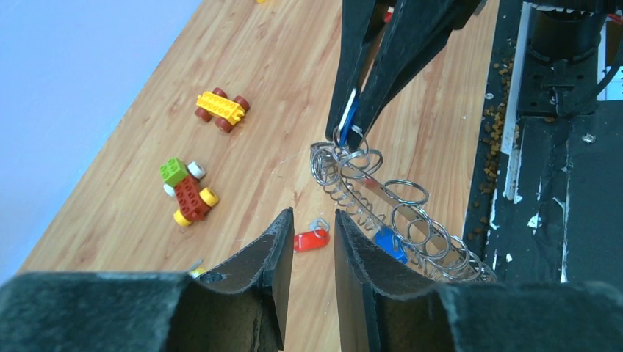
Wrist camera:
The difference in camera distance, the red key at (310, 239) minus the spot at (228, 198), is -9.3 centimeters.
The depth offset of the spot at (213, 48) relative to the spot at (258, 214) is 26.2 centimeters.
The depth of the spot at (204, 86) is 62.7 centimeters.
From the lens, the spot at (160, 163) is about 55.9 centimeters away.
